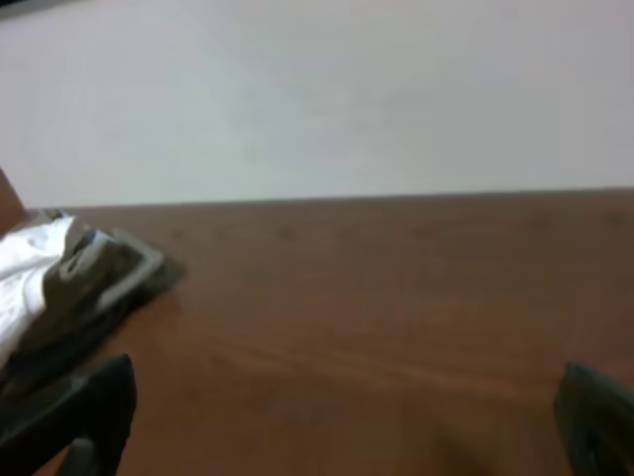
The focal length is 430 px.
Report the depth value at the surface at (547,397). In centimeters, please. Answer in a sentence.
The depth is 30.2 cm.
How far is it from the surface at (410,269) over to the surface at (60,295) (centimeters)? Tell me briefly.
Just about 37.2 cm.
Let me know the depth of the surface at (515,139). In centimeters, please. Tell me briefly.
Roughly 53.7 cm from the viewpoint.
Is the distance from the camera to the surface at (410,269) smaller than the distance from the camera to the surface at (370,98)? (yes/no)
yes
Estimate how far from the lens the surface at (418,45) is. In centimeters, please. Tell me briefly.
Maybe 52.5 cm.
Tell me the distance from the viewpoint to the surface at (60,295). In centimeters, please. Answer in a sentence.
It's roughly 46.1 cm from the lens.
